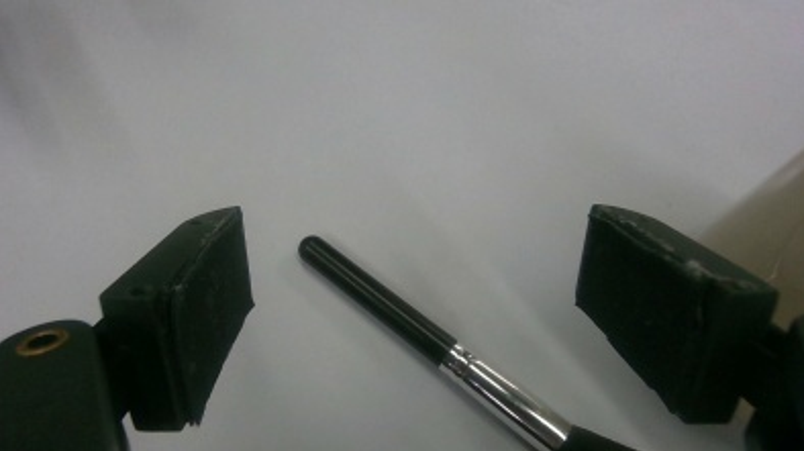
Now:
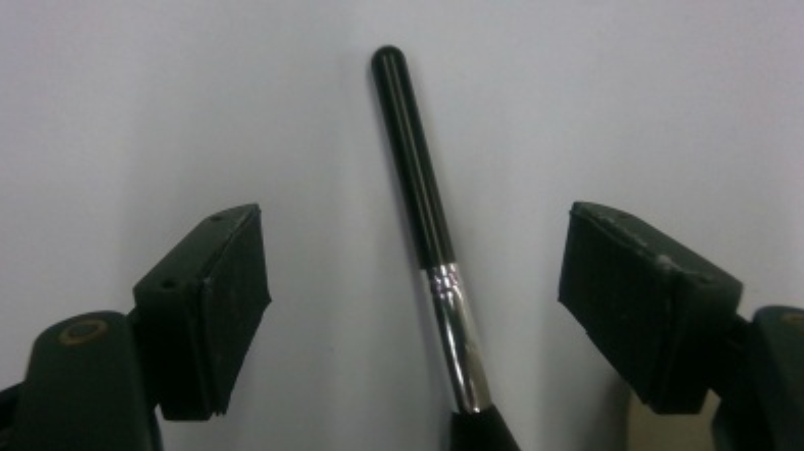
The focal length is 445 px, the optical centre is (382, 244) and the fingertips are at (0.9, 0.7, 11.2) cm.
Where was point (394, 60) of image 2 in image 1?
[315, 243]
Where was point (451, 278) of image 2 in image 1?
[465, 355]
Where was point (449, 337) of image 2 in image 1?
[501, 405]
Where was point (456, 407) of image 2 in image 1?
out of view
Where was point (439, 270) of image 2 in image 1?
[451, 355]
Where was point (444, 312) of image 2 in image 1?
[478, 386]
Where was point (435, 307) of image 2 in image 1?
[471, 386]
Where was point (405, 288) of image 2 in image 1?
[433, 386]
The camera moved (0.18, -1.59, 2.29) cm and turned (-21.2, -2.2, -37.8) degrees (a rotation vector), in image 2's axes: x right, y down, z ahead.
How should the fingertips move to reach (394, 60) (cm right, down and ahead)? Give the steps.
In image 1: (315, 243)
Lens distortion: small
Corrected for the turn = (315, 243) rotated by (21.2, 2.2, 37.8) degrees = (398, 43)
Disparity in y = 43 - 60 = -17 px
Pixels from centre = 43 - 244 = -201 px
Depth = (focal length * move down - pixels from centre * move ahead) / disparity = (445 * (-1.59) - (-201) * 2.29) / (-17) = (-707.55 - (-460.29)) / (-17) = -247.26 / (-17) = 14.5 cm
Right of the camera = (x - centre x) * depth / focal length = (394 - 382) * 14.5 / 445 = 0.4 cm
Down from the camera = (y - centre y) * depth / focal length = (60 - 244) * 14.5 / 445 = -6.0 cm
From the fingertips = (right, down, depth) - fingertips = (0.4, -6.0, 14.5) - (0.9, 0.7, 11.2) = (-0.5, -6.7, 3.3) cm
Between the fingers? no
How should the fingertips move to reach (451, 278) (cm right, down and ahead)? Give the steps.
In image 1: (465, 355)
Lens distortion: small
Corrected for the turn = (465, 355) rotated by (21.2, 2.2, 37.8) degrees = (447, 231)
Disparity in y = 231 - 278 = -47 px
Pixels from centre = 231 - 244 = -13 px
Depth = (focal length * move down - pixels from centre * move ahead) / disparity = (445 * (-1.59) - (-13) * 2.29) / (-47) = (-707.55 - (-29.77)) / (-47) = -677.78 / (-47) = 14.4 cm
Right of the camera = (x - centre x) * depth / focal length = (451 - 382) * 14.4 / 445 = 2.2 cm
Down from the camera = (y - centre y) * depth / focal length = (278 - 244) * 14.4 / 445 = 1.1 cm
From the fingertips = (right, down, depth) - fingertips = (2.2, 1.1, 14.4) - (0.9, 0.7, 11.2) = (1.3, 0.4, 3.2) cm
Between the fingers? no
